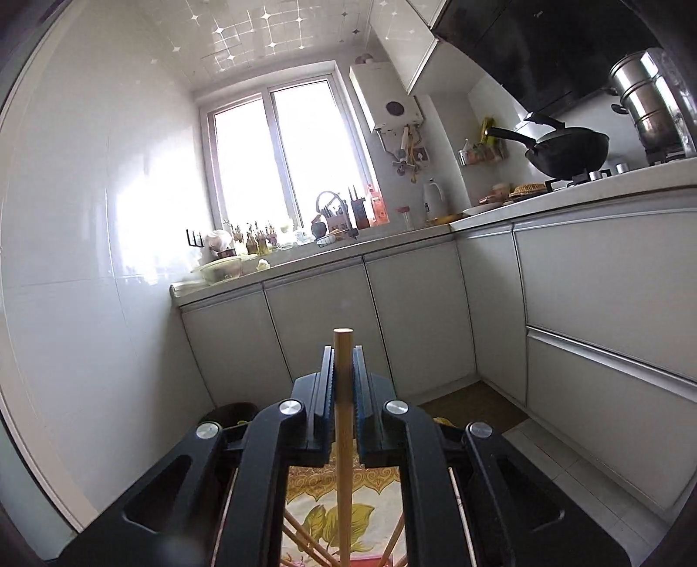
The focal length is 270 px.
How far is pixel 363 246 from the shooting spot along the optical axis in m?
1.023

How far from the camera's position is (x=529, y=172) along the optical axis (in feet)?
3.323

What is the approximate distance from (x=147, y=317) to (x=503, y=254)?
1.221 meters

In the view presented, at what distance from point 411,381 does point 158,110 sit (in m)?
1.873

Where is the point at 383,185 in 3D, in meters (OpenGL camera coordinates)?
(0.241, 0.631, -1.548)

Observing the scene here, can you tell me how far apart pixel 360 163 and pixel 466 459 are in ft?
5.856

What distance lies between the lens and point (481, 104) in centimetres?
113.9

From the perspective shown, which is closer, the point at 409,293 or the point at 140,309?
the point at 140,309

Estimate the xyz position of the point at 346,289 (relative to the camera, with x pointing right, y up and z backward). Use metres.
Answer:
(0.011, -0.004, -1.035)

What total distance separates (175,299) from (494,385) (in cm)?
142.2

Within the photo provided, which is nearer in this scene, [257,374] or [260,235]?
[257,374]

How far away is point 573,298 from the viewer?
0.478 meters

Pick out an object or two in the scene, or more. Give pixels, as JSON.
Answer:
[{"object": "bright window", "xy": [283, 153]}]

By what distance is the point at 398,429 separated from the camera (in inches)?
2.82

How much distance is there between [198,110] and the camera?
59.97 inches

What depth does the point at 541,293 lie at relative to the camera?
0.605m

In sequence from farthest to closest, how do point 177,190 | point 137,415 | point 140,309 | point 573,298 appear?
point 177,190
point 140,309
point 137,415
point 573,298

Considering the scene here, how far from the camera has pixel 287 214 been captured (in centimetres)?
164.6
